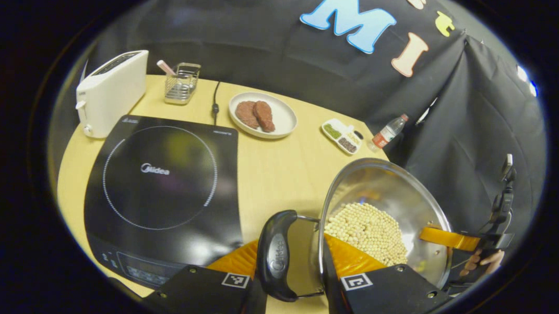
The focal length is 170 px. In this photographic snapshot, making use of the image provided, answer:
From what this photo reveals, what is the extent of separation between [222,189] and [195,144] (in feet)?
0.39

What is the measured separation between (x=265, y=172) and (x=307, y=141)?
0.693ft

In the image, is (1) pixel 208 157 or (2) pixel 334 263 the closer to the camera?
(2) pixel 334 263

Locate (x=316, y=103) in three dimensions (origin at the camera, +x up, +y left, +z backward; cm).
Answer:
(30.2, -17.9, -77.3)

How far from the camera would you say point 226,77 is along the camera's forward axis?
0.58m

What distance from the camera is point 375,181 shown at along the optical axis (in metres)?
0.23

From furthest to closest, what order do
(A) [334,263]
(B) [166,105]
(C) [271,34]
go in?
(C) [271,34]
(B) [166,105]
(A) [334,263]

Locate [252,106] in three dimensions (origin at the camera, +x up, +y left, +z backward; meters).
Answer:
(0.179, 0.087, -0.501)

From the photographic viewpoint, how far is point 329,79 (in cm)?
66.4

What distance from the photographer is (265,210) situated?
0.32m

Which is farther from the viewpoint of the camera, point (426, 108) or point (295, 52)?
point (426, 108)

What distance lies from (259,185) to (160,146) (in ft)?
0.74

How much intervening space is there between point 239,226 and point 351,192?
0.589 ft

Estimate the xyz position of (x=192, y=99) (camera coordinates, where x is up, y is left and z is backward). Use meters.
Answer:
(0.204, 0.282, -0.450)

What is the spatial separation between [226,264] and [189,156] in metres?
0.25

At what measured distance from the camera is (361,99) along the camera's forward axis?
78.0 centimetres

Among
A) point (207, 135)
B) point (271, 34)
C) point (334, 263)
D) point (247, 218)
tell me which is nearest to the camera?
point (334, 263)

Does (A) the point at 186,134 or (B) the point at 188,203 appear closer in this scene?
(B) the point at 188,203

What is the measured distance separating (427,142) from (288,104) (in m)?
0.83

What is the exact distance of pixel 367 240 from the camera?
18.5 centimetres

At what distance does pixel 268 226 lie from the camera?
10.3cm

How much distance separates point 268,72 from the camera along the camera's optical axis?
0.60 meters

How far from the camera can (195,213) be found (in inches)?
8.54
